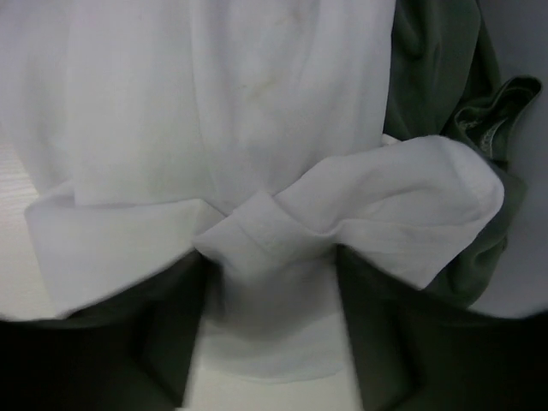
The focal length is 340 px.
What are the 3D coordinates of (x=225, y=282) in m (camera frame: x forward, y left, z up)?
(0.138, 0.019, -0.032)

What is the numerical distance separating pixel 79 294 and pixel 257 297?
9.6cm

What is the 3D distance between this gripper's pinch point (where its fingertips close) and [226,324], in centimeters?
3.8

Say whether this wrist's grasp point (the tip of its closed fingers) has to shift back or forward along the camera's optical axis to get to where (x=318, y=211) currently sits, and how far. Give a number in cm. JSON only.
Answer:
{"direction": "back", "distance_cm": 2.1}

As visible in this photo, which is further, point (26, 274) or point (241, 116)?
point (26, 274)

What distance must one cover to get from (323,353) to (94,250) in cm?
12.2

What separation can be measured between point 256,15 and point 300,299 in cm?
11.3

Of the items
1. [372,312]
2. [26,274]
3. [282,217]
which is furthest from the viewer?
[26,274]

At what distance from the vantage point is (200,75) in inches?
4.87

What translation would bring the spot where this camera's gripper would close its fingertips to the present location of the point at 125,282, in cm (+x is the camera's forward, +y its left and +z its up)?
(0.8, 6.8, -1.6)

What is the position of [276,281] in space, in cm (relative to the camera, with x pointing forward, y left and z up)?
(13.8, -0.2, -3.1)

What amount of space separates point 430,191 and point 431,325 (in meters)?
0.08

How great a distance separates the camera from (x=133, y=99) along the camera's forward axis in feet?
0.44

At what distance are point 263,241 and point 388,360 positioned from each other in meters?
0.06

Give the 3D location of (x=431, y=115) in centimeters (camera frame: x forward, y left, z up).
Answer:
(18.8, -9.0, 5.0)

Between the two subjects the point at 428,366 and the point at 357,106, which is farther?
the point at 357,106

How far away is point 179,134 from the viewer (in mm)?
132

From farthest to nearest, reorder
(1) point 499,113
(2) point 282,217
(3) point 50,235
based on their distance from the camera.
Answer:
(1) point 499,113 > (3) point 50,235 > (2) point 282,217

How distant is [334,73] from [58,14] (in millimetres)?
116

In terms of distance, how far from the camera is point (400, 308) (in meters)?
0.08

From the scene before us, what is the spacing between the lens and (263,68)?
0.408 ft

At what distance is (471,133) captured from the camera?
21.0cm

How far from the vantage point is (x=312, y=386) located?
1.121 ft

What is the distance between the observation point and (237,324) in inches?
5.87

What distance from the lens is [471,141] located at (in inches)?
8.03

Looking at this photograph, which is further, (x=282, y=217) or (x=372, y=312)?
(x=282, y=217)

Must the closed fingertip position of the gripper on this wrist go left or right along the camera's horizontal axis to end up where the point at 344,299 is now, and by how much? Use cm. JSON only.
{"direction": "right", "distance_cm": 2.9}
